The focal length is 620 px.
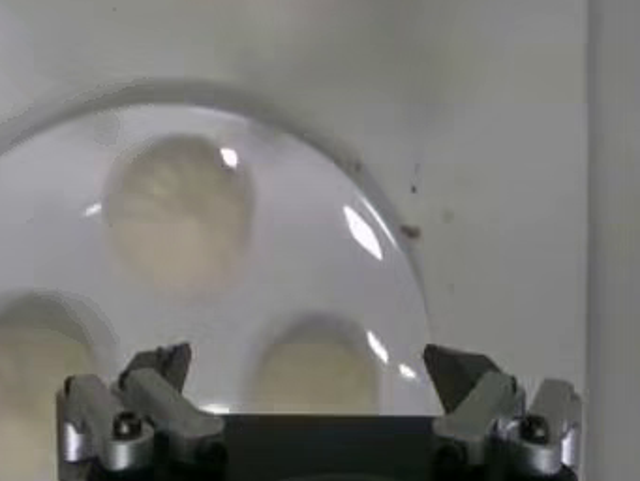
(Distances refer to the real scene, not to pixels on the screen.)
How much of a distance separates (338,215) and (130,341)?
147 millimetres

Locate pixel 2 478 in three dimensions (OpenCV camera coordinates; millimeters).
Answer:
(-171, 128, 325)

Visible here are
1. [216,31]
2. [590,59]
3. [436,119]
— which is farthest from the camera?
[590,59]

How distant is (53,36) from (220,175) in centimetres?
12.8

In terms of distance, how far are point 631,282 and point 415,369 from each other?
18.5cm

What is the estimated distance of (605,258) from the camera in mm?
475

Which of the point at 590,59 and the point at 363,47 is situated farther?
the point at 590,59

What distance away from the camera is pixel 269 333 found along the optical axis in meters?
0.38

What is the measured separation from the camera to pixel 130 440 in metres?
0.15

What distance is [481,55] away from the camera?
44.7 cm

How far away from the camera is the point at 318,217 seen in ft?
1.27

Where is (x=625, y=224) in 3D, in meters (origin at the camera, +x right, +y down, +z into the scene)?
(0.227, -0.013, 0.471)

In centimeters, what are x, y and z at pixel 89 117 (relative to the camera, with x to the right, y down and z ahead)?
(-12.8, -6.8, 32.9)

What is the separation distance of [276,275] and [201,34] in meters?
0.16

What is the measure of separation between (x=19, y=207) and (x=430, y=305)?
265mm

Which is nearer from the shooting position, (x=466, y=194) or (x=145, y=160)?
(x=145, y=160)

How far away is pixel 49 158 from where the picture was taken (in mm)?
326

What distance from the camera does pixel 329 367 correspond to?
39.2 centimetres

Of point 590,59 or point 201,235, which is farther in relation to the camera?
point 590,59

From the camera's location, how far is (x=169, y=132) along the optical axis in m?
0.35

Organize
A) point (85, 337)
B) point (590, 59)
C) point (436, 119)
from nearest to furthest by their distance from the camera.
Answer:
point (85, 337), point (436, 119), point (590, 59)

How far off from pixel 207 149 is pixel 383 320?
156 millimetres

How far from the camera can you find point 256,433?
0.16 meters
